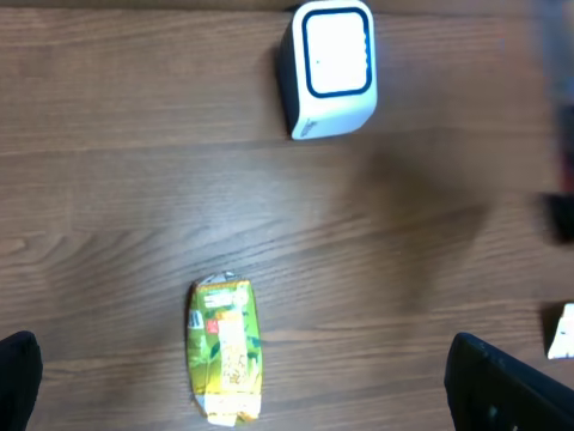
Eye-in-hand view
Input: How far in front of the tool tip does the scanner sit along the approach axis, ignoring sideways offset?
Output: approx. 0.347 meters
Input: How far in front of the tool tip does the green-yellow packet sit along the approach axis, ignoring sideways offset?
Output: approx. 0.206 meters
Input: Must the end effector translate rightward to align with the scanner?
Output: yes
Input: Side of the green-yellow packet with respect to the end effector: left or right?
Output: left
